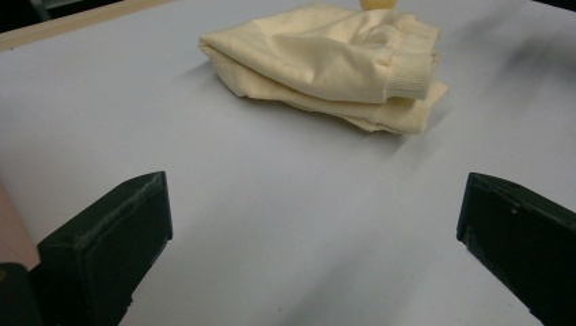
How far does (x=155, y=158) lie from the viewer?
22.7cm

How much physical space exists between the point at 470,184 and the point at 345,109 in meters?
0.150

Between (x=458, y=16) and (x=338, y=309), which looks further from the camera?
(x=458, y=16)

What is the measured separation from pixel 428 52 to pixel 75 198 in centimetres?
27.8

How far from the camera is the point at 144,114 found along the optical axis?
0.853 feet

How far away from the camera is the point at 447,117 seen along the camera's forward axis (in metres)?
0.271

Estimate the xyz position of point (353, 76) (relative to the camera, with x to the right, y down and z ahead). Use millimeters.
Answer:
(46, -61, 206)

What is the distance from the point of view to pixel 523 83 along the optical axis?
1.024 feet

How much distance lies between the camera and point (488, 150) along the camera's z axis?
246mm

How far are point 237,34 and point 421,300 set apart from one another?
0.827ft

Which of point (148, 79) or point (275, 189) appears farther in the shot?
point (148, 79)

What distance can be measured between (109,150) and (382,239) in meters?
0.215

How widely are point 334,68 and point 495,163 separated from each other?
0.499 ft

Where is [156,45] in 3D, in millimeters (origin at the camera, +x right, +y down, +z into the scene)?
(-149, -134, 333)

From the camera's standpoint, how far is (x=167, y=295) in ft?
0.533

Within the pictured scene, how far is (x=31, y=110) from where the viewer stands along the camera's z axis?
0.848 feet

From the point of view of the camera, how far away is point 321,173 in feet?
0.733

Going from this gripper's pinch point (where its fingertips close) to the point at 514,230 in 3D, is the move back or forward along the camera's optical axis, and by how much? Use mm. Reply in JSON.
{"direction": "back", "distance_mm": 42}

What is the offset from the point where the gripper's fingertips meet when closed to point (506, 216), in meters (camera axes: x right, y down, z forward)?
(0.045, 0.006, -0.041)

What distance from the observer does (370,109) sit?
22.1 cm

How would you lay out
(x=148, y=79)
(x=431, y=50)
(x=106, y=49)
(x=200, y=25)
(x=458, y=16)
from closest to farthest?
(x=431, y=50) → (x=148, y=79) → (x=106, y=49) → (x=200, y=25) → (x=458, y=16)

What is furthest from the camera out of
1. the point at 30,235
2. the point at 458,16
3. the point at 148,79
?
the point at 458,16

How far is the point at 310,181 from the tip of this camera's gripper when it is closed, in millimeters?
105

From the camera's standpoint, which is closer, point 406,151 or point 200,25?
point 406,151

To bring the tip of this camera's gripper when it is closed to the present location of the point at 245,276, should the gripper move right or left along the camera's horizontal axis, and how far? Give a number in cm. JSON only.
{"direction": "left", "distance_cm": 3.4}

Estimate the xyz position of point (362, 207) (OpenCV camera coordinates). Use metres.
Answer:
(0.051, 0.030, 0.205)

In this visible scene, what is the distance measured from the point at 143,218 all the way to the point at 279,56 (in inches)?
8.39
